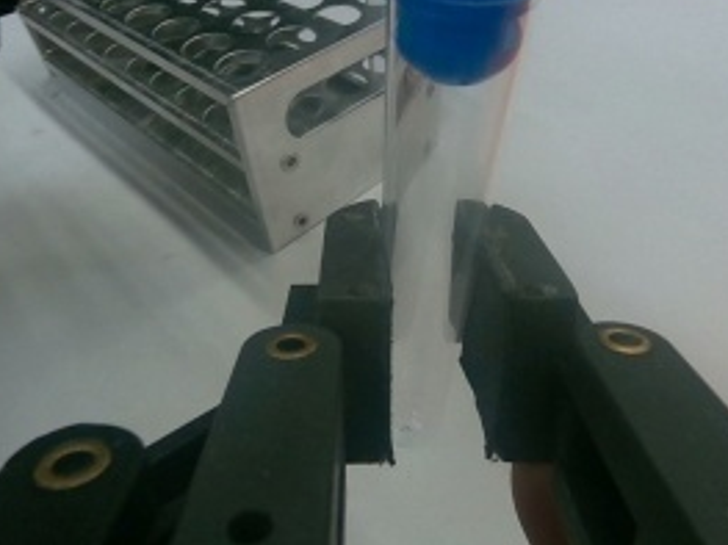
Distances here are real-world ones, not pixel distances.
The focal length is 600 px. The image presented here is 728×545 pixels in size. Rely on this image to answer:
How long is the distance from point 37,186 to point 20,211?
1.9 centimetres

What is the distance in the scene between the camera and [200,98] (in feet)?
0.73

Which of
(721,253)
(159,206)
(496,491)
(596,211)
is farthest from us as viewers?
(159,206)

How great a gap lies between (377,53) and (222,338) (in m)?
0.13

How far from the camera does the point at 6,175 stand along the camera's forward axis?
0.31 m

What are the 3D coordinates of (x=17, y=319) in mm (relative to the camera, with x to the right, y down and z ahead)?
(-139, 19, 244)

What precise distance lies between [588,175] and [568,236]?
4.2cm

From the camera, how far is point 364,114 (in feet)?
0.81

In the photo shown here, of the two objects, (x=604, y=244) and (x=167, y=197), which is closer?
(x=604, y=244)

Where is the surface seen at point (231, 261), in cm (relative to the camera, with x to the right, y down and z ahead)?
(-5.6, -0.5, 25.4)

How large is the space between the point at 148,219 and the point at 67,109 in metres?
0.13

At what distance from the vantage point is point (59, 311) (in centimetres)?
24.5

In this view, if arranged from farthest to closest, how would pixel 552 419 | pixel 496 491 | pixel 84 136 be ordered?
1. pixel 84 136
2. pixel 496 491
3. pixel 552 419

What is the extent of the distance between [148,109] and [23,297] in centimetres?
9.8

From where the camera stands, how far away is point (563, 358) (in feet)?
0.25

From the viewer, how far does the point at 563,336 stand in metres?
0.07

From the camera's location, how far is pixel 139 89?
26.9cm

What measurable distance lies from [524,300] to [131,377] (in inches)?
7.16

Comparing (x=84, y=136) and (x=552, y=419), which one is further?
(x=84, y=136)

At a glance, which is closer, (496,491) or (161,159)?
(496,491)

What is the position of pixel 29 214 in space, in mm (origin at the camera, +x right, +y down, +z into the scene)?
(-160, -28, 290)

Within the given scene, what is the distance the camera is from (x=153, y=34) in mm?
240

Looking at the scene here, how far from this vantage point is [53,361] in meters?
0.23
